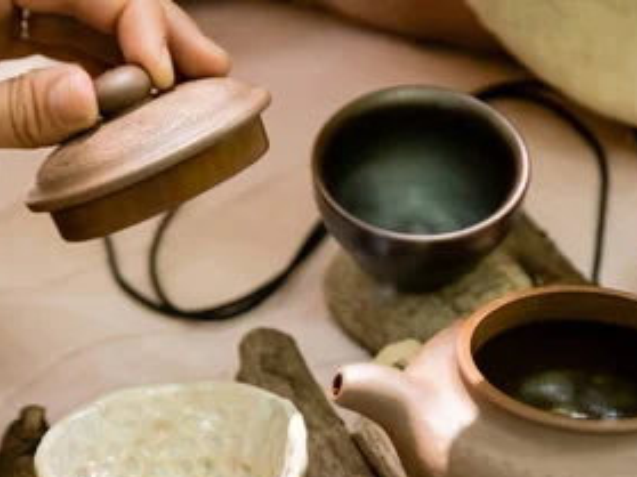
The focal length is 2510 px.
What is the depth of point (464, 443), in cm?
66.3
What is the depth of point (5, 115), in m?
0.683
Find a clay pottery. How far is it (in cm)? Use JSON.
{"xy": [592, 427], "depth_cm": 65.7}
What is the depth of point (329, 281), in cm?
83.4
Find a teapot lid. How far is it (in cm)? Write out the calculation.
Position in the image: (149, 151)
Opposite edges: (28, 206), (268, 94)
Apparent size = √((268 − 28)² + (206 − 94)²) = 265 px
True size ≈ 7.3 cm
Distance from the camera = focal length × true size ÷ apparent size = 2510 × 7.3 ÷ 265 = 69.1 cm
